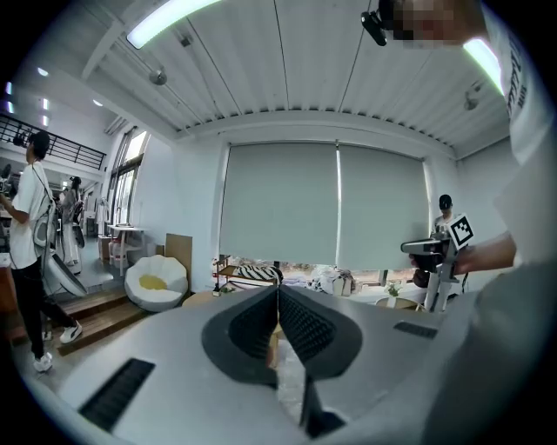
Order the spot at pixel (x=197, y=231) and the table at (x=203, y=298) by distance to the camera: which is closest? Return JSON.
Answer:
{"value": "table at (x=203, y=298)"}
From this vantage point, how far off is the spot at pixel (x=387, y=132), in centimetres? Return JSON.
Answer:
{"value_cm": 138}
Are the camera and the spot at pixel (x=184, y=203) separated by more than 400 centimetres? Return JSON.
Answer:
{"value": false}
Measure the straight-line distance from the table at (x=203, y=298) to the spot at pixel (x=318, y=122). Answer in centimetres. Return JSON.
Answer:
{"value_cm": 260}
